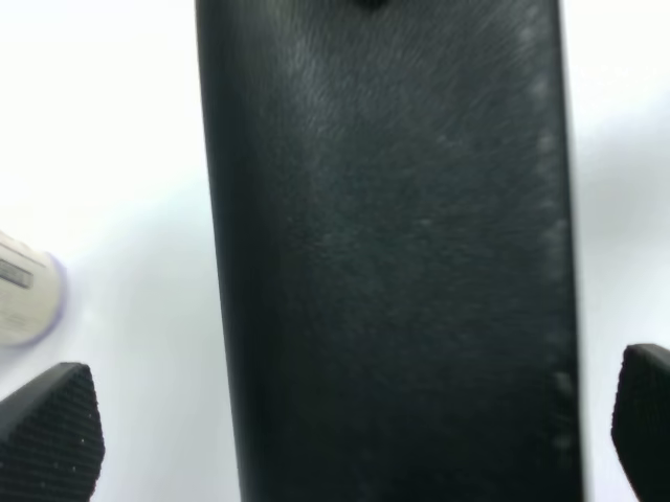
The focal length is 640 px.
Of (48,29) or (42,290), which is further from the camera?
(48,29)

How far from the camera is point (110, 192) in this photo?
0.430 metres

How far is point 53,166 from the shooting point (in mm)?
442

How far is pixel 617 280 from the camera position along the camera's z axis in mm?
372

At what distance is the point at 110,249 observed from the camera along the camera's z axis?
416 mm

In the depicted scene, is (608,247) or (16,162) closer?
(608,247)

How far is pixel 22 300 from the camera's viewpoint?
1.160 feet

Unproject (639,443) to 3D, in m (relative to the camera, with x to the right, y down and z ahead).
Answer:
(0.052, 0.033, 0.112)

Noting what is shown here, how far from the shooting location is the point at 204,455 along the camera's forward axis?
0.367 metres

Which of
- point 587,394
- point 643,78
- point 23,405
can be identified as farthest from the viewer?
point 643,78

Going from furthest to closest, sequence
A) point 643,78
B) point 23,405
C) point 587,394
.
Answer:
point 643,78 > point 587,394 > point 23,405

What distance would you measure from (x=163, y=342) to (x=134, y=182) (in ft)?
0.371

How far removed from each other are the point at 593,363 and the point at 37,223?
1.175 feet

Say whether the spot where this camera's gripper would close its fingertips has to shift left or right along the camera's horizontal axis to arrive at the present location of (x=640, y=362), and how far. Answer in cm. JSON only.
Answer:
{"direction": "right", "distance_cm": 4.8}

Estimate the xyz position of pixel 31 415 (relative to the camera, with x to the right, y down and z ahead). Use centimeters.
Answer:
(-4.6, 2.5, 9.7)

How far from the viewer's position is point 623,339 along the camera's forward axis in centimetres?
35.9

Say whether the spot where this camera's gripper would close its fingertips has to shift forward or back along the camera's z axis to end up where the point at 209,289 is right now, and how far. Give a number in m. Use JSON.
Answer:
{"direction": "forward", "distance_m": 0.279}

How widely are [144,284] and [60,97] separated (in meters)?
0.162

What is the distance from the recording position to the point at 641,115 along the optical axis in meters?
0.408

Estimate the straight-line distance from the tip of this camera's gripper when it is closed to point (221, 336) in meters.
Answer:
0.279

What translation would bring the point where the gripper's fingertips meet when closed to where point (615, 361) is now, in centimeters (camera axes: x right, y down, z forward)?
(14.9, 3.2, 23.5)

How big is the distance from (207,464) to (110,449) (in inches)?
2.36

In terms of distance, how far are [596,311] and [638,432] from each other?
0.889 feet

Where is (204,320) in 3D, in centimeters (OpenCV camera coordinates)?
(-8.2, 4.2, 39.2)

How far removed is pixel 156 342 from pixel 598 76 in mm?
329

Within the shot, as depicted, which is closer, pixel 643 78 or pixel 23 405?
pixel 23 405

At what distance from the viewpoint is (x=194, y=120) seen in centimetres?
44.0
